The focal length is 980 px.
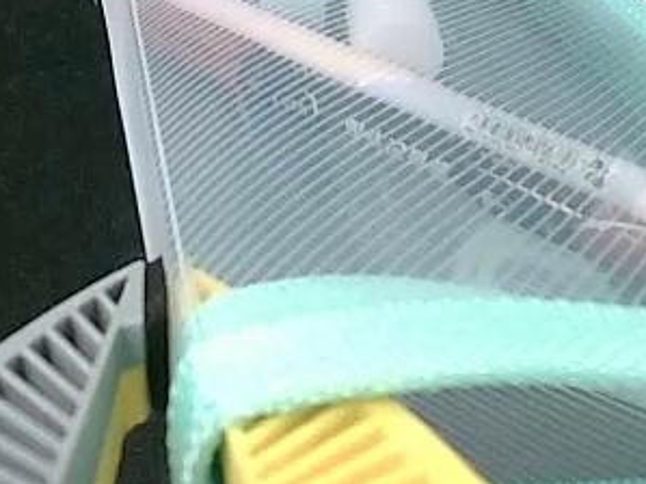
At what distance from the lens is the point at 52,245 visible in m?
0.263

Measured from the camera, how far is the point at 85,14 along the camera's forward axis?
27.5 cm

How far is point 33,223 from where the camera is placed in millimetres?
263

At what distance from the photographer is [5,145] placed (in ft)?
0.869

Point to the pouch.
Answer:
(450, 171)

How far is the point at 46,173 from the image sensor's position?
0.872 feet
